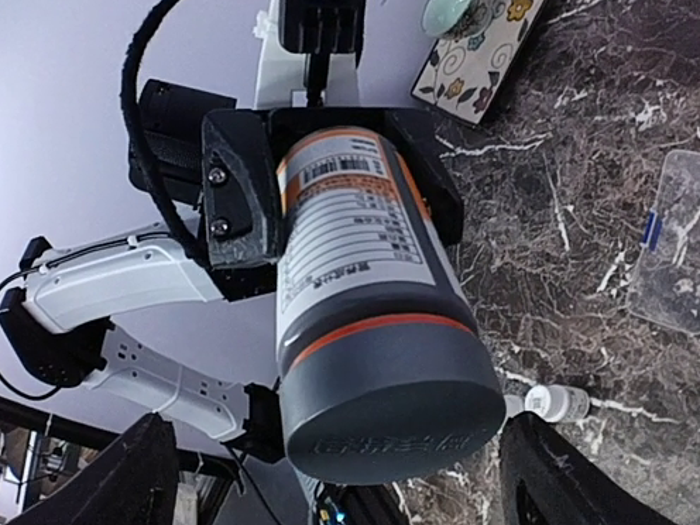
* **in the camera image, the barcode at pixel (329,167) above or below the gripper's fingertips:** above
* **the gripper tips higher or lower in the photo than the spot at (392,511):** higher
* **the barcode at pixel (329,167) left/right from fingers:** left 3 mm
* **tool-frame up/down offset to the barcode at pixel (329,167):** up 32 mm
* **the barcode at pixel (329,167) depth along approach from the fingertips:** 76 mm
